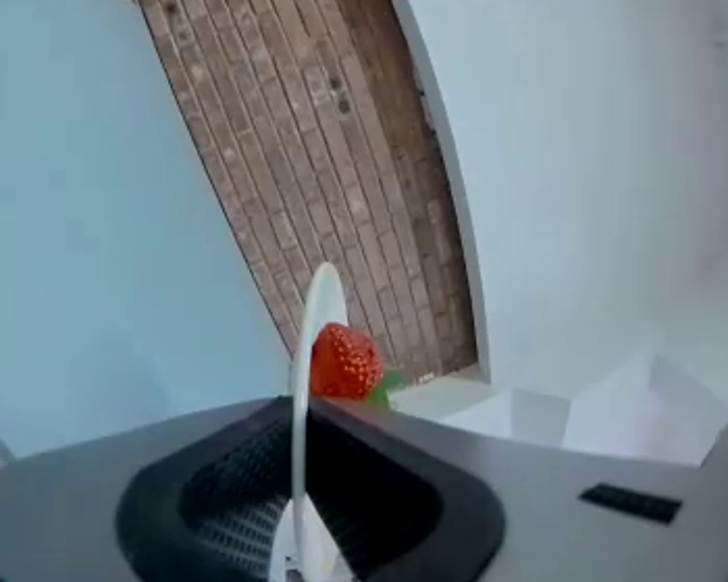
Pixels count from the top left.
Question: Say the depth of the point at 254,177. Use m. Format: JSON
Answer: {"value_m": 0.805}

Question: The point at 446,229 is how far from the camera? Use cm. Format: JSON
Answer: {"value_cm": 101.2}

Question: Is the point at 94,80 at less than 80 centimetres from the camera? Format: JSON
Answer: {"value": true}

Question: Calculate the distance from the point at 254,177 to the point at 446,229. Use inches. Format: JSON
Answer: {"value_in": 24.4}

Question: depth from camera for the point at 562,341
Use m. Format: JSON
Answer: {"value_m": 1.193}

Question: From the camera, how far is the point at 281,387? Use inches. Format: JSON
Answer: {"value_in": 33.7}

